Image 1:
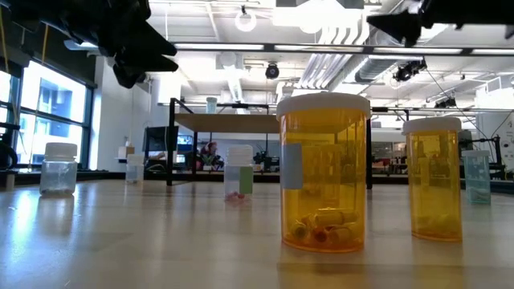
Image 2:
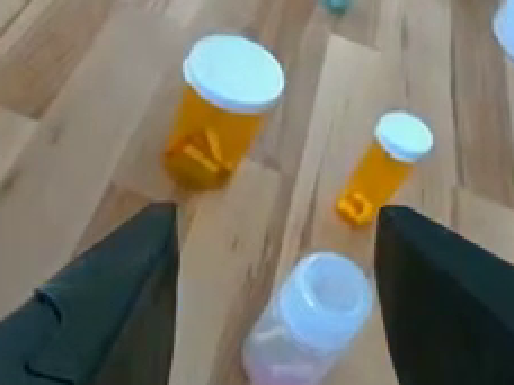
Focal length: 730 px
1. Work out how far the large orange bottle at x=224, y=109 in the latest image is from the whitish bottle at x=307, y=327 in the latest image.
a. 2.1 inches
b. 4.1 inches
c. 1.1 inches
b. 4.1 inches
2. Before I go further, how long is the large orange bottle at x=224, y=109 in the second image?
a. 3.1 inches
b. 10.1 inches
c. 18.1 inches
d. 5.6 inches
a. 3.1 inches
